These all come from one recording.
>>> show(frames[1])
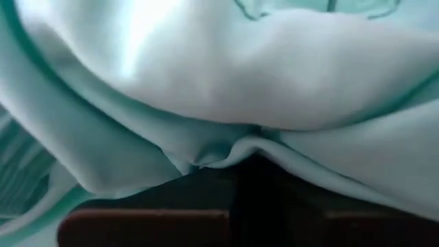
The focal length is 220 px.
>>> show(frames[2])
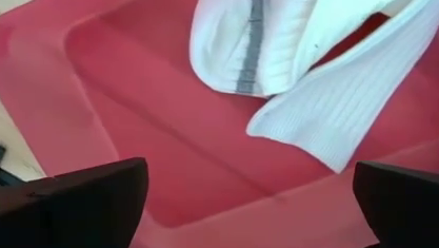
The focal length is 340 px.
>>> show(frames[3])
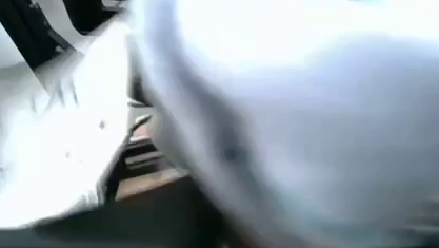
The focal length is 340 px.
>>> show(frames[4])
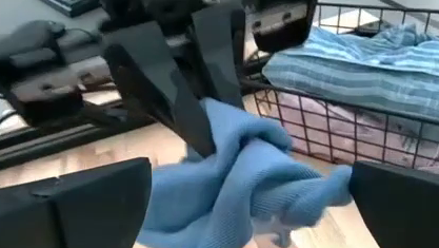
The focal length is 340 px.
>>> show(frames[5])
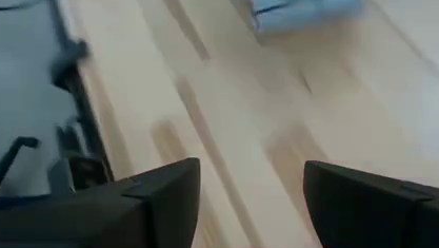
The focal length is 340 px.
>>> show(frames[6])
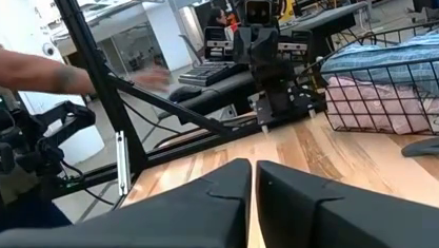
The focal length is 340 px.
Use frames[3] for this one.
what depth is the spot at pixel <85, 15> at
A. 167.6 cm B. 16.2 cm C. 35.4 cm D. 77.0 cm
B. 16.2 cm

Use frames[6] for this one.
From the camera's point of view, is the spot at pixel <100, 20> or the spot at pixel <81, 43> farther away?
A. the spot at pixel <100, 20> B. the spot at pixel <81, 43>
A. the spot at pixel <100, 20>

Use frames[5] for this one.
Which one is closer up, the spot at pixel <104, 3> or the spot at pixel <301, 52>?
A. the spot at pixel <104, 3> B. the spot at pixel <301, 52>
B. the spot at pixel <301, 52>

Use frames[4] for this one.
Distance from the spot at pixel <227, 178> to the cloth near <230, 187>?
1.1 cm

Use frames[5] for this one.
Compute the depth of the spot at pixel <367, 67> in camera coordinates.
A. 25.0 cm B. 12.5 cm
A. 25.0 cm

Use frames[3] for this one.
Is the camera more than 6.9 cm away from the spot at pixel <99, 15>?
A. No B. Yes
B. Yes

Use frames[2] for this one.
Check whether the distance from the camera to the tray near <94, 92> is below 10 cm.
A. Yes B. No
B. No

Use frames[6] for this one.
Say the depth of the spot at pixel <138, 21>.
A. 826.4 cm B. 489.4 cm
B. 489.4 cm

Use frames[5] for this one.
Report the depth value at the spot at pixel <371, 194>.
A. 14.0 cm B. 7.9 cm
B. 7.9 cm

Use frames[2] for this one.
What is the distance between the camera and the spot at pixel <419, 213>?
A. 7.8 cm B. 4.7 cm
A. 7.8 cm

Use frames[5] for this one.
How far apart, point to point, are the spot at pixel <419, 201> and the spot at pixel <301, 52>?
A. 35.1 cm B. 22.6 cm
B. 22.6 cm

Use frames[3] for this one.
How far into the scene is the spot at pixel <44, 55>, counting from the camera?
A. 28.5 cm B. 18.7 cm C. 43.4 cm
C. 43.4 cm

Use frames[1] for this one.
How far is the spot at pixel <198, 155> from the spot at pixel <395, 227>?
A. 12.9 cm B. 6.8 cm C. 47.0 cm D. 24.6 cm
B. 6.8 cm

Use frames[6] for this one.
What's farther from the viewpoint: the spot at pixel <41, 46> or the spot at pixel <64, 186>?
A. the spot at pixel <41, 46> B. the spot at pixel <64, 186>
A. the spot at pixel <41, 46>

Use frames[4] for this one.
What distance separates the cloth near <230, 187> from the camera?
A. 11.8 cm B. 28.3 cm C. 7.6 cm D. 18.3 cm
A. 11.8 cm

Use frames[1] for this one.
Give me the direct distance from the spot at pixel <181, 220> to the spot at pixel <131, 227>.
0.9 cm

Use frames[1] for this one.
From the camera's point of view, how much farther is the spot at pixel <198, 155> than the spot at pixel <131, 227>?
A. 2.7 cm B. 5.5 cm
B. 5.5 cm

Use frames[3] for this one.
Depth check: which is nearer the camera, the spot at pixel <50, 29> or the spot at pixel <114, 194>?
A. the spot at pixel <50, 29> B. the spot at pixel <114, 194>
A. the spot at pixel <50, 29>

